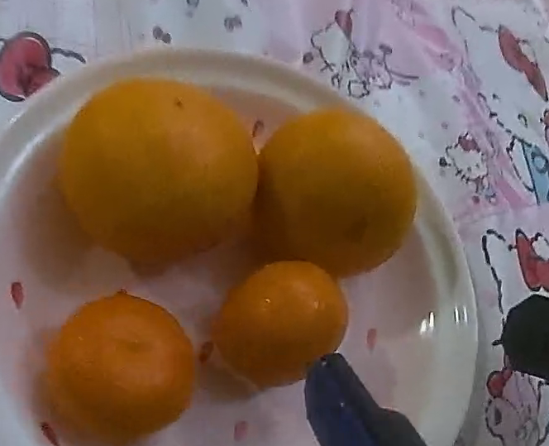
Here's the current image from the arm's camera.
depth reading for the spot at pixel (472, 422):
19.8cm
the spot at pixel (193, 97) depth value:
16.0cm
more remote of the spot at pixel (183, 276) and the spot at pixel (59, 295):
The spot at pixel (183, 276)
